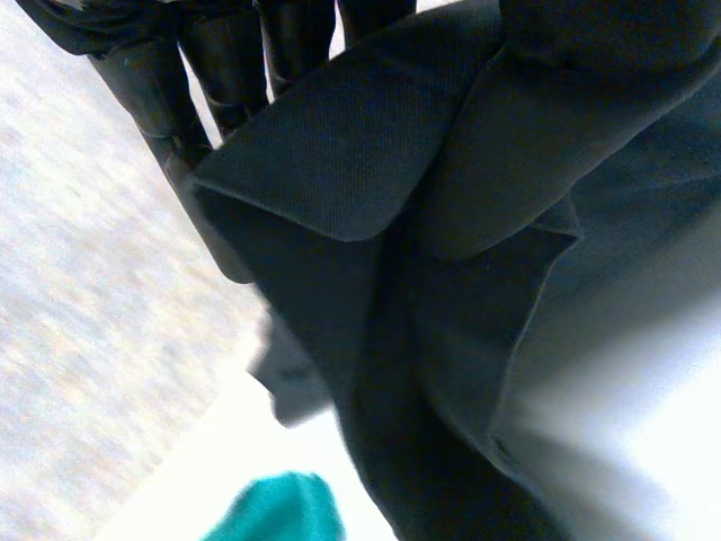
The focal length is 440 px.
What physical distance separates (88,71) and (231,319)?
0.355m

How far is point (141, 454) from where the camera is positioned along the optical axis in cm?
56.6

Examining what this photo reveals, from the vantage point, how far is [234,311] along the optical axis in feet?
2.010

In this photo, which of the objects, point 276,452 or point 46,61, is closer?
point 276,452

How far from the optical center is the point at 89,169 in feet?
1.764

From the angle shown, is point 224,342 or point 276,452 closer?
point 276,452

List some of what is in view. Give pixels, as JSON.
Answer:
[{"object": "cloth", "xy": [338, 159]}]

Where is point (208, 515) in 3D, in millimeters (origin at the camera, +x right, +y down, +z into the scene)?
(-134, 211, 384)

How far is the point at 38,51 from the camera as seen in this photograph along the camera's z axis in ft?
1.688

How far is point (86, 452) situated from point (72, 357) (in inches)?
4.69

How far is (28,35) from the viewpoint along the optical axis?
1.676ft

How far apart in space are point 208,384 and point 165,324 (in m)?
0.101

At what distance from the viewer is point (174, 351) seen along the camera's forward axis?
0.581m

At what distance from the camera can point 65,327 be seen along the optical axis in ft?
1.738

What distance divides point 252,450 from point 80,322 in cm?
28.9

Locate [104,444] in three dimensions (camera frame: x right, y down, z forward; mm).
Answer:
(-322, 213, 549)

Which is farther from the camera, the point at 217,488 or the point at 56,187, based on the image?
the point at 56,187

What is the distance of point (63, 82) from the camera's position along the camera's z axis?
0.525 meters
